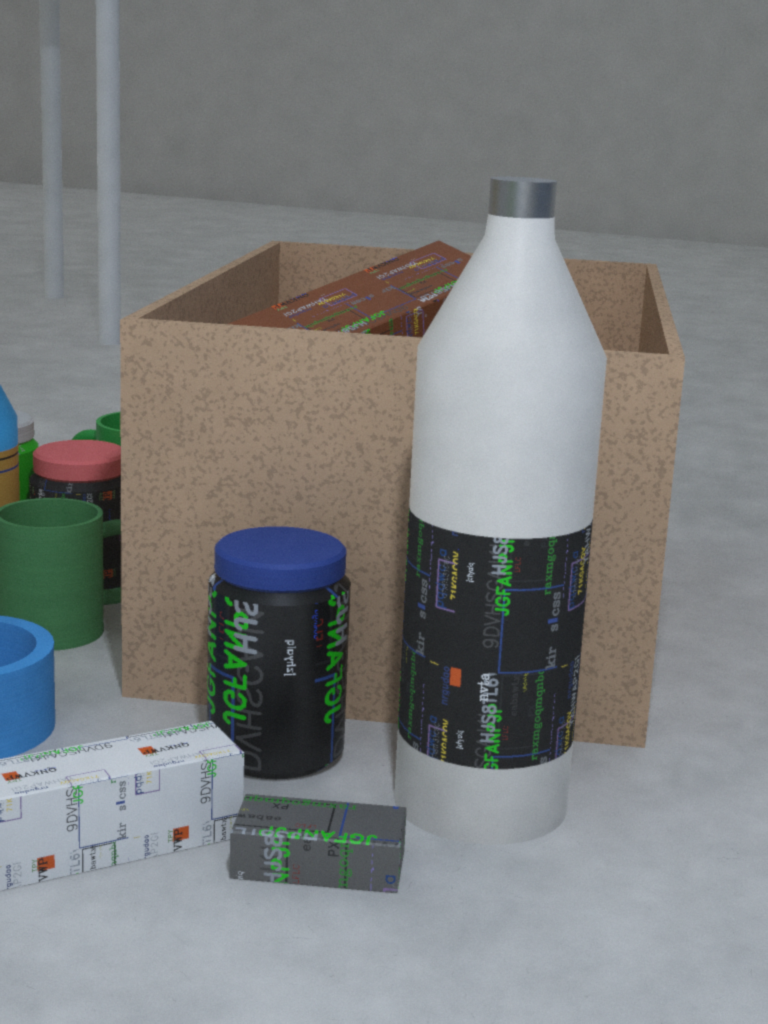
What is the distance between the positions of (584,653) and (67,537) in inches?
12.69

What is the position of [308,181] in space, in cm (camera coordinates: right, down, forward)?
(-18.9, -82.5, 377.0)

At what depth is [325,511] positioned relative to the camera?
0.83 meters

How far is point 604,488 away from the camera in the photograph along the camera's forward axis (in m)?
0.80

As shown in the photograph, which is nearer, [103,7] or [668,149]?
[103,7]

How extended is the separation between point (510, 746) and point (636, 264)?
54.8cm

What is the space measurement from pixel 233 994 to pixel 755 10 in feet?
10.10

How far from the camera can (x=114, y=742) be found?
71.3 cm

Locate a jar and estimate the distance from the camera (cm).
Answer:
[279,648], 75.6 cm

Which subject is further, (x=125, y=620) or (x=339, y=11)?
(x=339, y=11)

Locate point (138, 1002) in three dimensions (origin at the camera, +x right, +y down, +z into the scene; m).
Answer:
(-0.097, 0.193, 0.595)

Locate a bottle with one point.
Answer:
(499, 535)

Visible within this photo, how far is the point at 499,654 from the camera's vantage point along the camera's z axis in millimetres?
700

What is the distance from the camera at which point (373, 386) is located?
31.63 inches

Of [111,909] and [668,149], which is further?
[668,149]

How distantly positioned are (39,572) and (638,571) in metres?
0.36

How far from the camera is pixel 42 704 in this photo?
2.648 feet

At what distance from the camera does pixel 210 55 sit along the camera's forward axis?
3.79 meters

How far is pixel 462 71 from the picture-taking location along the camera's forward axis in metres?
3.55
